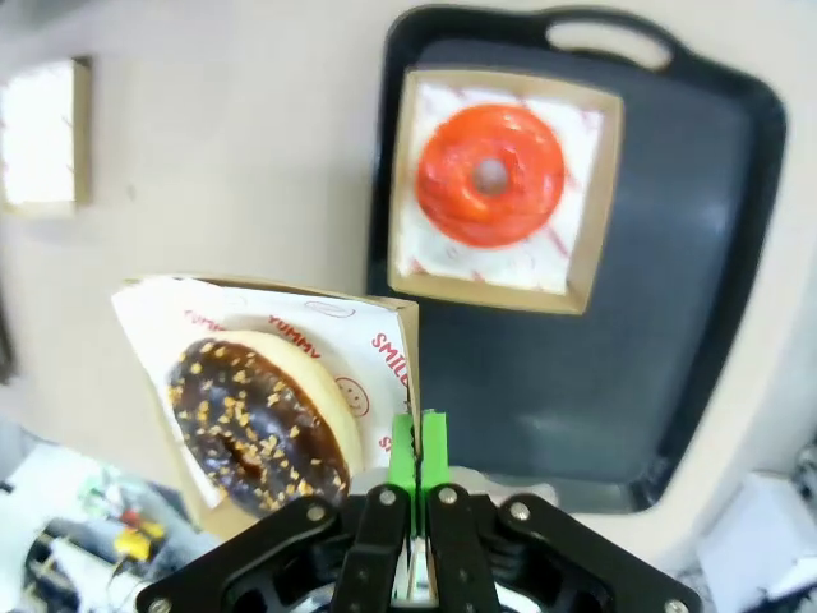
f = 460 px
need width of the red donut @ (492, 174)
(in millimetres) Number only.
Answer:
90
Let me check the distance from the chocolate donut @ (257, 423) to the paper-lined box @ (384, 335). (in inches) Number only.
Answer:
2.1
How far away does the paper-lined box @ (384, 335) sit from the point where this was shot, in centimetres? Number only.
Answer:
14.3
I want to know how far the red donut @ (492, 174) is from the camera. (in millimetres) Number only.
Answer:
266
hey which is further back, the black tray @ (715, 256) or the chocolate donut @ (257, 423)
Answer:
black tray
